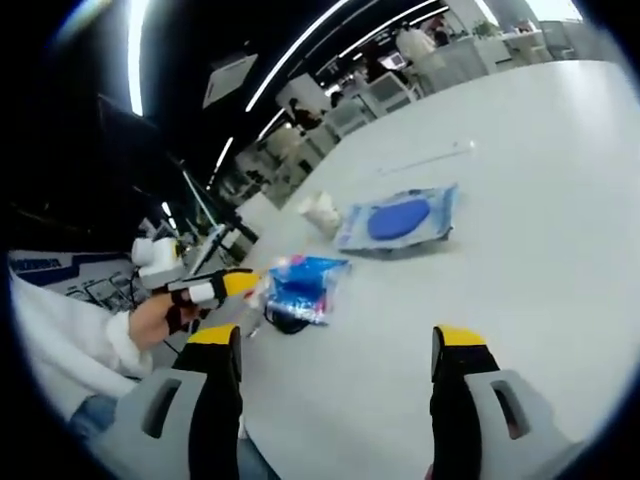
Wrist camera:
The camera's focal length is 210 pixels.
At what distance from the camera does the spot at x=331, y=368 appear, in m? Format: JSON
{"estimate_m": 0.209}
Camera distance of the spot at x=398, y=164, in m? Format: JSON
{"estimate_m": 0.450}
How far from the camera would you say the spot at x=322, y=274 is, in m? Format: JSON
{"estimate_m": 0.279}
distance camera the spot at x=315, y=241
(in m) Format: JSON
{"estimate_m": 0.460}
